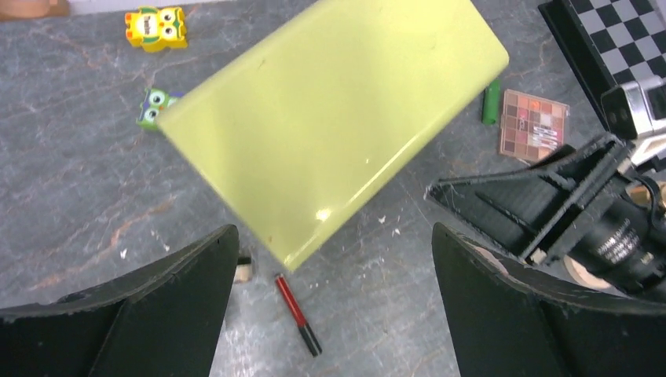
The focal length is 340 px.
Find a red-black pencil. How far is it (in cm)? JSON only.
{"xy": [306, 331], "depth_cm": 39.7}
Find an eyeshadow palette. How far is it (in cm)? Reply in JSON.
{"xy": [535, 115], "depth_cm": 50.7}
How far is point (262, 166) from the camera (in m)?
0.243
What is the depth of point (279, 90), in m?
0.253
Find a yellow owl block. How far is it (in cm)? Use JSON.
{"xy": [155, 31], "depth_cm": 43.1}
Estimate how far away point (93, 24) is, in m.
0.439
